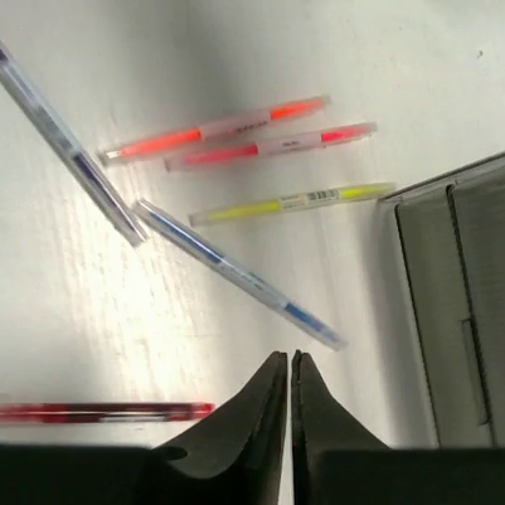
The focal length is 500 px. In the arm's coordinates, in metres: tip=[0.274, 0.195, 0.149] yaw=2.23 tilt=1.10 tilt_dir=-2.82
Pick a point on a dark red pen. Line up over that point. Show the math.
Dark red pen: pixel (24, 412)
Going straight down, the gripper lands at: (163, 364)
Error right in the image ≈ -0.064 m
Error up in the image ≈ -0.022 m
Image right, in the arm's axes = (cos(yaw), sin(yaw)) = (cos(2.23), sin(2.23)) = (-0.612, 0.790)
Image up, in the arm's axes = (-sin(yaw), cos(yaw)) = (-0.790, -0.612)
Move = error right × image right + error up × image up = -0.064 × (-0.612, 0.790) + (-0.022) × (-0.790, -0.612) = (0.057, -0.037) m
Goal = tip + move = (0.274, 0.195) + (0.057, -0.037) = (0.331, 0.158) m
Distance to move = √(0.057² + (-0.037)²) = 0.068 m
Lined up before moving (within 0.02 m)? 0.068 ≥ 0.02, so no
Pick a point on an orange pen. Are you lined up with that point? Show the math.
Orange pen: pixel (228, 126)
Going straight down, the gripper lands at: (163, 364)
Error right in the image ≈ 0.031 m
Error up in the image ≈ 0.139 m
Image right, in the arm's axes = (cos(yaw), sin(yaw)) = (cos(2.23), sin(2.23)) = (-0.612, 0.790)
Image up, in the arm's axes = (-sin(yaw), cos(yaw)) = (-0.790, -0.612)
Move = error right × image right + error up × image up = 0.031 × (-0.612, 0.790) + 0.139 × (-0.790, -0.612) = (-0.129, -0.061) m
Goal = tip + move = (0.274, 0.195) + (-0.129, -0.061) = (0.145, 0.134) m
Distance to move = √((-0.129)² + (-0.061)²) = 0.143 m
Lined up (within 0.02 m)? 0.143 ≥ 0.02, so no
